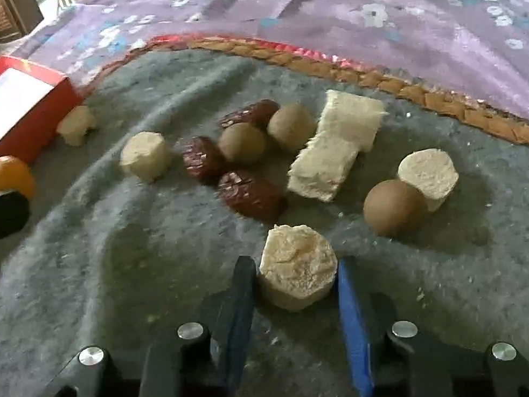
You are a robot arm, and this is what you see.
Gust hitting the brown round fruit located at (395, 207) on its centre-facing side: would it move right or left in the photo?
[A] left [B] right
B
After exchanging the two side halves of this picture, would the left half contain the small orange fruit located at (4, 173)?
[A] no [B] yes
A
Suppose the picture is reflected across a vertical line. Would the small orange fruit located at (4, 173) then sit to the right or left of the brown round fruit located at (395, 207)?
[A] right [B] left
A
